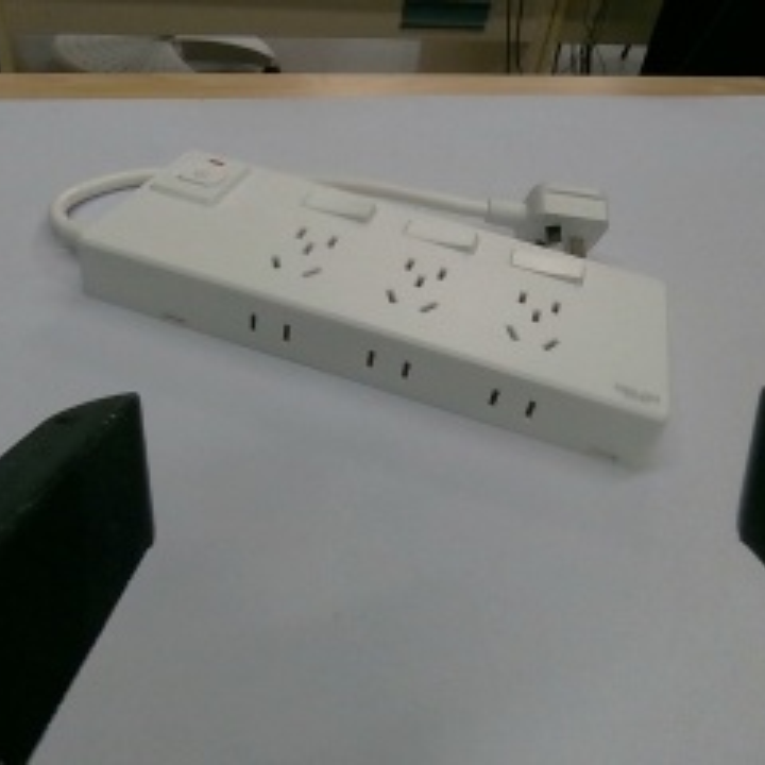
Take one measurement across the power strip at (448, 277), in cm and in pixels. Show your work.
Actual span ≈ 25.1 cm
Endpoints: (119, 173), (669, 348)
Span in the image = √((669 − 119)² + (348 − 173)²) = 577 px
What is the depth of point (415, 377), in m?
0.239
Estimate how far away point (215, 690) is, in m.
0.163
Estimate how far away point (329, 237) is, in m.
0.270
